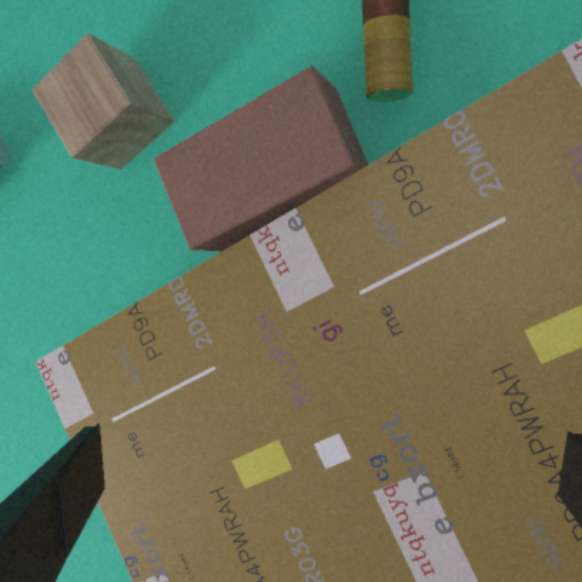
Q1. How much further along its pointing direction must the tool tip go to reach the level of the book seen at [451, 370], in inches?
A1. Looks like 1.6in.

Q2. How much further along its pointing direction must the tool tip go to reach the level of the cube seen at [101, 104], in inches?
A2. Looks like 3.3in.

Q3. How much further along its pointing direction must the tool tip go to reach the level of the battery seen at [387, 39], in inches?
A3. Looks like 2.8in.

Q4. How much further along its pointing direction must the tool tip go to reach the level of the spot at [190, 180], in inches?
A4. Looks like 2.8in.

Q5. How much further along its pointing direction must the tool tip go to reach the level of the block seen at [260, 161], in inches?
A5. Looks like 2.5in.

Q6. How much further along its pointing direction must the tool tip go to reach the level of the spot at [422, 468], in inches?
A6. Looks like 1.4in.

